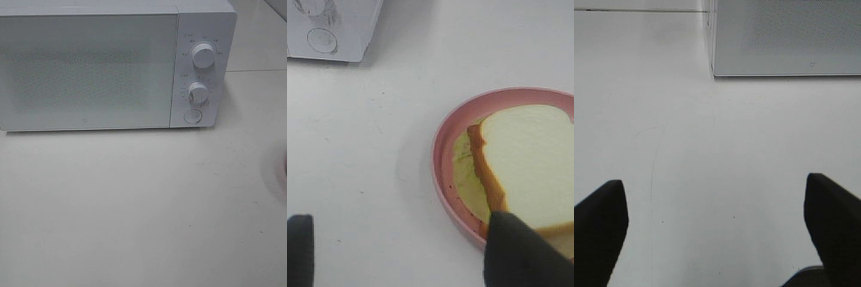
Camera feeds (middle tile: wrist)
The surface at (338, 235) or the surface at (548, 25): which one is nearer the camera? Reply in plain English.
The surface at (338, 235) sits closer.
Checking: how far is the sandwich at (548, 169) from my camera right now, in centimeters? A rough figure will do. Reply in plain English.
The sandwich at (548, 169) sits about 33 cm away.
Say whether the surface at (453, 274) is located less than 75 cm from the camera that shot this. (yes/no)
yes
Less than 20 cm from the camera: is that where the surface at (401, 260) is? (yes/no)
no
What's the camera's distance to the surface at (458, 282), in centimeters? A rough figure will do. Reply in plain English.
31 cm or so.
the depth at the surface at (560, 269), in centimeters? A rough figure will do. Reply in plain English.
I'd say 9 cm.
Tell me how far into the scene the surface at (403, 179) sits, measured from the camera. (Unit: centimeters) A rough figure will do. Reply in plain English.
About 37 cm from the camera.
